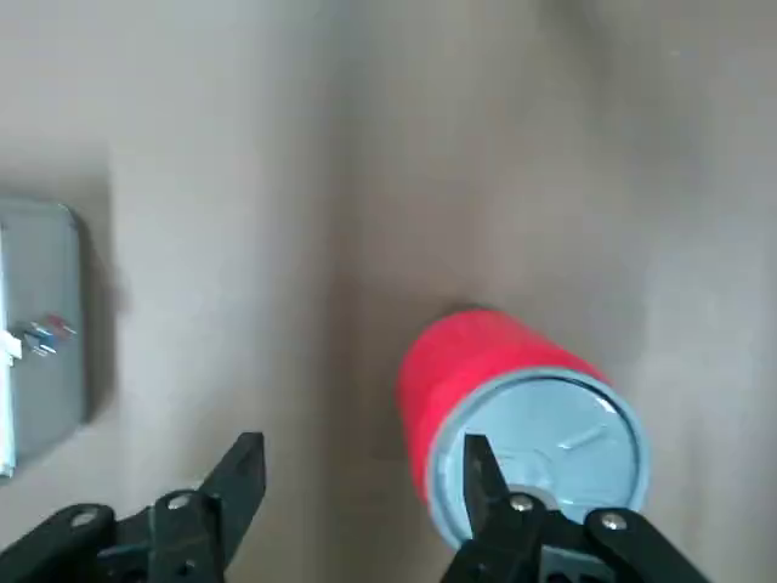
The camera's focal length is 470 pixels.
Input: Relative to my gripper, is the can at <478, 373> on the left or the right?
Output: right
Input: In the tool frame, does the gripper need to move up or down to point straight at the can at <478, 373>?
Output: down
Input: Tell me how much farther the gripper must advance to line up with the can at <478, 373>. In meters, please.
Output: 0.20
